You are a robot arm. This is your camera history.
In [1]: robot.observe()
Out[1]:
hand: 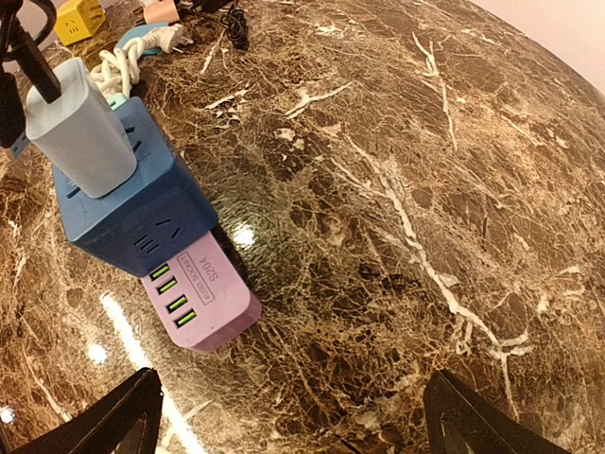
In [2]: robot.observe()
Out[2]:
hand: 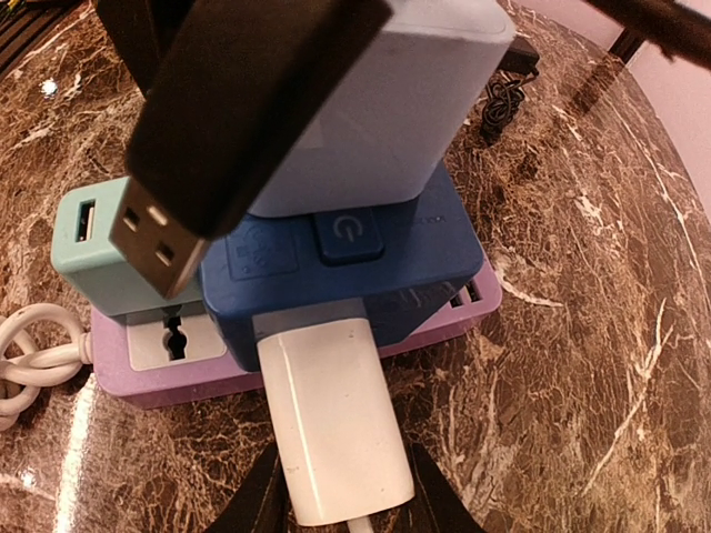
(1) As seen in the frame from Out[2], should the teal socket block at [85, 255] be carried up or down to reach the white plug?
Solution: down
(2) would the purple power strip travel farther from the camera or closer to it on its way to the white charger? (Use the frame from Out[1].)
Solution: closer
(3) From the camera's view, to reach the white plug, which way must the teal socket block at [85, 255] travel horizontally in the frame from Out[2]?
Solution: right
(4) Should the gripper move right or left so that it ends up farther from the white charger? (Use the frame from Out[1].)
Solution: right
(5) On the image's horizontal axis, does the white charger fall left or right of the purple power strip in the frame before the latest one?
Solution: left
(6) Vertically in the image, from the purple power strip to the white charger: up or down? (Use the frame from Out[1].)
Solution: up
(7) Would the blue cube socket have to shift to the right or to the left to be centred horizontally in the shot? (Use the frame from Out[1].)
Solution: right
